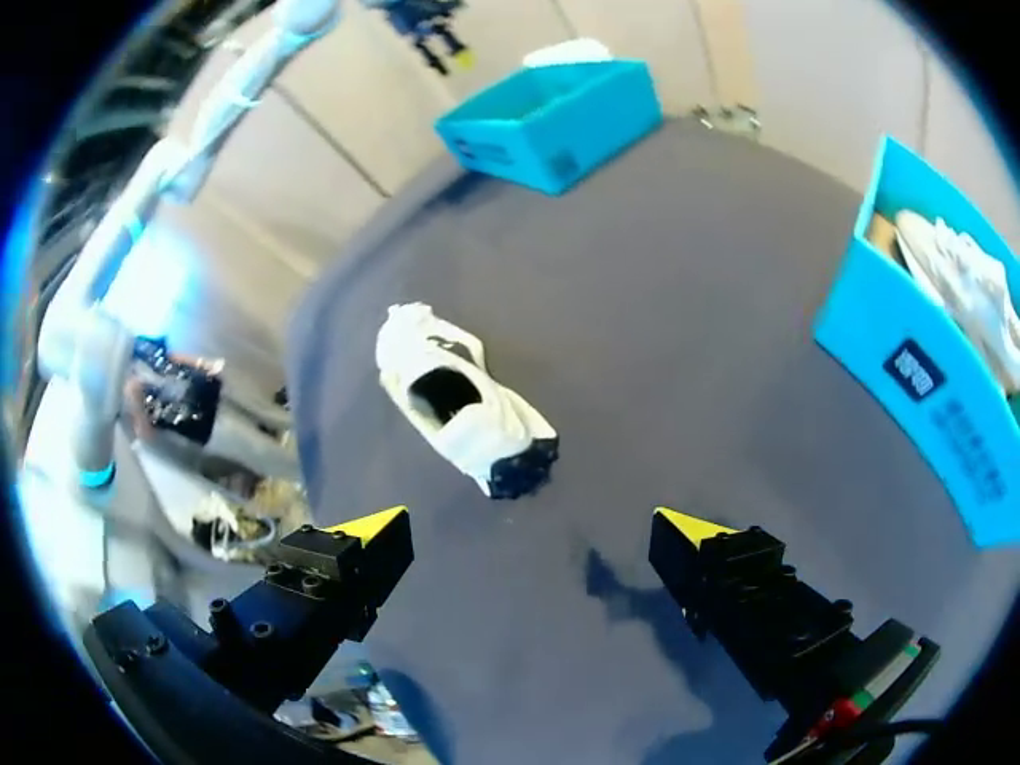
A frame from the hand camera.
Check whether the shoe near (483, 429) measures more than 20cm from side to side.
no
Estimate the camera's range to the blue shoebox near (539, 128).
36.0cm
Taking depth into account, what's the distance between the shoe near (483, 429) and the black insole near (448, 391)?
11.0cm
